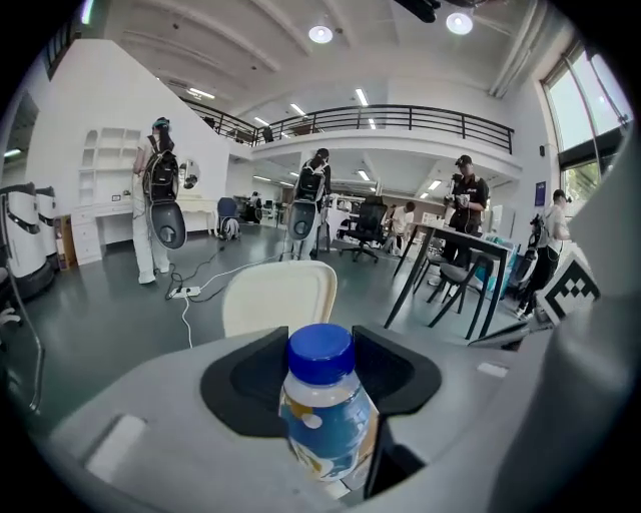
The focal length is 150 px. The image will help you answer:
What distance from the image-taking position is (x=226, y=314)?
0.170 m

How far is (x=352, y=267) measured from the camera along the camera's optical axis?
2.106m

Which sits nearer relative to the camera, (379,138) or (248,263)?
(248,263)

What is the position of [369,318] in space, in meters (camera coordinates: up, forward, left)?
(-0.484, 1.050, -0.374)

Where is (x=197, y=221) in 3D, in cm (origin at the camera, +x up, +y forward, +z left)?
(66.4, 265.2, 254.4)

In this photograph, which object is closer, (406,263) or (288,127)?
(406,263)

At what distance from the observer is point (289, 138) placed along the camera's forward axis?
381.1cm

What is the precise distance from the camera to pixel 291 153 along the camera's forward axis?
4.109 m

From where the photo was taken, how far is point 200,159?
90.24 inches

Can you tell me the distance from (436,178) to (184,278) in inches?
256.89

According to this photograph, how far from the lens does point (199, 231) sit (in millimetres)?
2752

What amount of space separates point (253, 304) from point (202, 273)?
1.577 metres

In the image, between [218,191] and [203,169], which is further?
[218,191]

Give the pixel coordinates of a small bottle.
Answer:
(326, 419)

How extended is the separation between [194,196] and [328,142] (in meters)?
3.363

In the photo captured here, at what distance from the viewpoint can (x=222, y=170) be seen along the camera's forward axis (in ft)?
9.344

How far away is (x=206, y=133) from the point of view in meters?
2.197

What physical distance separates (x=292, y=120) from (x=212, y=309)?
19.460ft
